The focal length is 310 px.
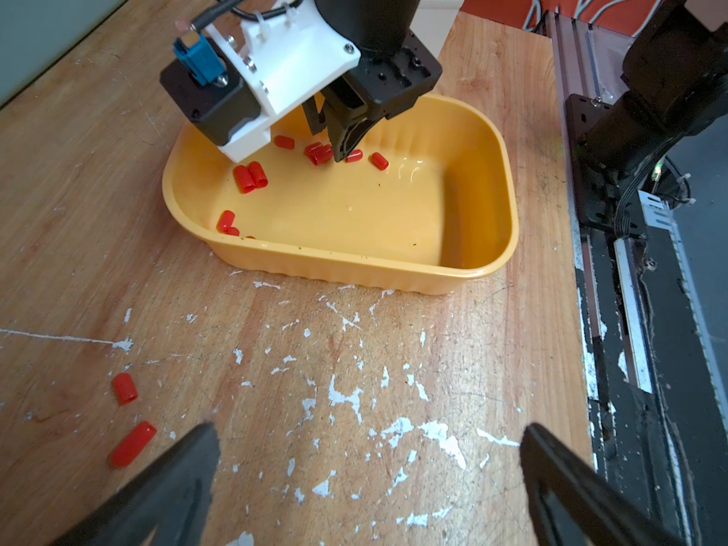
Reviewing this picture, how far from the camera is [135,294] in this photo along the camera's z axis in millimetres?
227

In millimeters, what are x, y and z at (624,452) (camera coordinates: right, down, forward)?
(196, 127, 234)

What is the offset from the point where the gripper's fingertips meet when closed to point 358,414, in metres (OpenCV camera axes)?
(-0.004, 0.045, 0.120)

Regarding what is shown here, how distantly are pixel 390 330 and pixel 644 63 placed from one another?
32.2cm

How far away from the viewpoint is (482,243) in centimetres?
25.5

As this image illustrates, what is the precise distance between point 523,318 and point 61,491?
33.2 cm

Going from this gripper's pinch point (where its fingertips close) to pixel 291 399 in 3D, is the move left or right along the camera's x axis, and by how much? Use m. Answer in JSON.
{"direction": "left", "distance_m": 0.050}

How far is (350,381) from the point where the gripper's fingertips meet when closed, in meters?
0.131

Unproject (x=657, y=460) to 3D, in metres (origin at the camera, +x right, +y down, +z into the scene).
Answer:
(0.222, 0.133, 0.234)

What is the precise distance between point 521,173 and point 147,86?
40.6cm

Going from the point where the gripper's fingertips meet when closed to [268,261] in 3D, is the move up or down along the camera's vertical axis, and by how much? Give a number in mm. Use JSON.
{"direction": "up", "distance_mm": 56}

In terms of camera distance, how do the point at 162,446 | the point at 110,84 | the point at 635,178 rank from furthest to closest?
1. the point at 635,178
2. the point at 110,84
3. the point at 162,446

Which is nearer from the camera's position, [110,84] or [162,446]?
[162,446]

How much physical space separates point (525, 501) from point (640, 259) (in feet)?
0.837

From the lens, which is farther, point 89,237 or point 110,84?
point 110,84

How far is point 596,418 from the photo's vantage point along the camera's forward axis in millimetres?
242

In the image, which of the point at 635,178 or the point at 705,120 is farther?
the point at 635,178

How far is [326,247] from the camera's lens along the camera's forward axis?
263 millimetres

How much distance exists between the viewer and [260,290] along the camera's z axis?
0.242 meters

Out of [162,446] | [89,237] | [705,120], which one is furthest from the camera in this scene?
[705,120]

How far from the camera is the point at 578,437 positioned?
23.2cm

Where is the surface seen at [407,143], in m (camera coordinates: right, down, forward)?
(0.044, -0.122, 0.303)

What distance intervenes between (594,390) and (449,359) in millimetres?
124

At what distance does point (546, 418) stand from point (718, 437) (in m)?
0.148

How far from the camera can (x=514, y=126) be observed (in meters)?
0.370

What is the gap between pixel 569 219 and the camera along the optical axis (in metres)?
0.321

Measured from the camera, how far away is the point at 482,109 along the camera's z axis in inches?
14.73
